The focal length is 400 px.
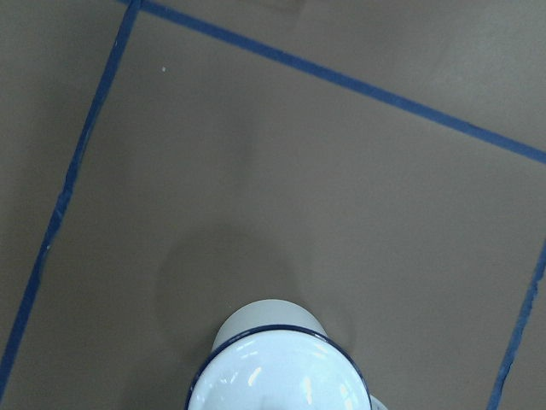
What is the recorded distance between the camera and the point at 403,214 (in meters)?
0.34

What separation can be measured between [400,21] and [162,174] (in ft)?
0.78

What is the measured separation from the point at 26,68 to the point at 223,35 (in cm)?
16.4

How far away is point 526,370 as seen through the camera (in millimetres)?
340

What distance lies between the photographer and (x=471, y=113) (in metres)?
0.34

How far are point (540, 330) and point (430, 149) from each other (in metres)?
0.18

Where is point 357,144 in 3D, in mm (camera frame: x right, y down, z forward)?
(71, -53, 334)

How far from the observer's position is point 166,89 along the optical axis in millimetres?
328

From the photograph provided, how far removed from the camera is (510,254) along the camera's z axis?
0.34 metres

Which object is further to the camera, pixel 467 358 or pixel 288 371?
pixel 467 358

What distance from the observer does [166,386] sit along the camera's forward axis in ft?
1.06

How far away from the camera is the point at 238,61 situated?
13.00 inches

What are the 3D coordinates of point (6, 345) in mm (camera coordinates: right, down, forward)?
(-215, 111, 318)

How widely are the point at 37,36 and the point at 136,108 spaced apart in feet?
0.33

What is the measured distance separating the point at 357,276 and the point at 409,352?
0.257ft

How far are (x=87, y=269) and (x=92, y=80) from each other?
6.07 inches

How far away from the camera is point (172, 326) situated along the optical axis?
12.81 inches

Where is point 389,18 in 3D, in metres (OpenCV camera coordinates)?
(0.098, -0.160, 0.335)

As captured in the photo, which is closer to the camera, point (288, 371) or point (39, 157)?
point (288, 371)

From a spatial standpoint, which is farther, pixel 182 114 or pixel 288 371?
pixel 182 114

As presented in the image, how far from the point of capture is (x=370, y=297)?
1.096 ft
